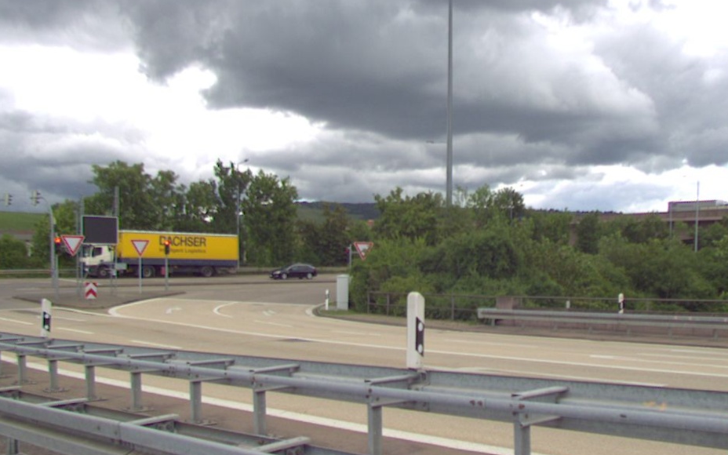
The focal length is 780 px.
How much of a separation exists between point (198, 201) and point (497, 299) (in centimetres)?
5352

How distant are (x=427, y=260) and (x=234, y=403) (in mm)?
29828

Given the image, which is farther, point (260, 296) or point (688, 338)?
point (260, 296)

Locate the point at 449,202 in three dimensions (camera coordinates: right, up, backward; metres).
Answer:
(6.48, 1.80, -59.34)

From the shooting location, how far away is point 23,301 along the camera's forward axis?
141 feet

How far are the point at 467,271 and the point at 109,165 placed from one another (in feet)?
160

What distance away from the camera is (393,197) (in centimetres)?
5204

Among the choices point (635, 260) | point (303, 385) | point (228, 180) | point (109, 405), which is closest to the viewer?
point (303, 385)

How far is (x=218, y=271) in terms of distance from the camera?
75284 mm

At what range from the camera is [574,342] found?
20.3 m

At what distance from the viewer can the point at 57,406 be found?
27.8 ft

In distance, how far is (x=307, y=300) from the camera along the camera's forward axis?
4913 cm

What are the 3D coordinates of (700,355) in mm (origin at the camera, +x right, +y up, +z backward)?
(6990, -2579, -15789)

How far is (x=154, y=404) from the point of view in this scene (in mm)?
8634

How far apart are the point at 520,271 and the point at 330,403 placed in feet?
86.7

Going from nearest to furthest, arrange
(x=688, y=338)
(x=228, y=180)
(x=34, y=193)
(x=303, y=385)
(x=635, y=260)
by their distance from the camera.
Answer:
(x=303, y=385)
(x=688, y=338)
(x=34, y=193)
(x=635, y=260)
(x=228, y=180)

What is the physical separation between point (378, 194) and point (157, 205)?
32528 mm

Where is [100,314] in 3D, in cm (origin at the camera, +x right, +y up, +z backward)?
(-1098, -356, -3314)

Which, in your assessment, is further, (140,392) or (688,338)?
(688,338)

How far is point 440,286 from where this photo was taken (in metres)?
35.2

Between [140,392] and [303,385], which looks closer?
[303,385]

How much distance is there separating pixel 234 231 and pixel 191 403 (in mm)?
72568

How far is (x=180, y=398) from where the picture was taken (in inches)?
354
